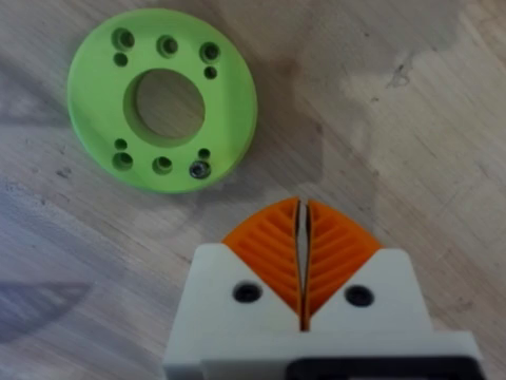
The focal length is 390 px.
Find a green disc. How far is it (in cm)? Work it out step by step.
Pixel: (150, 40)
Edge pixels: (69, 101), (256, 101)
Apparent size = 256 - 69 = 187 px
True size: about 8.5 cm
Depth = focal length * true size / apparent size = 390 * 8.5 / 187 = 17.7 cm
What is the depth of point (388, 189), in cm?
24.0
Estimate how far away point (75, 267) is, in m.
0.231
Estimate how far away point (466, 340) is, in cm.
9.6
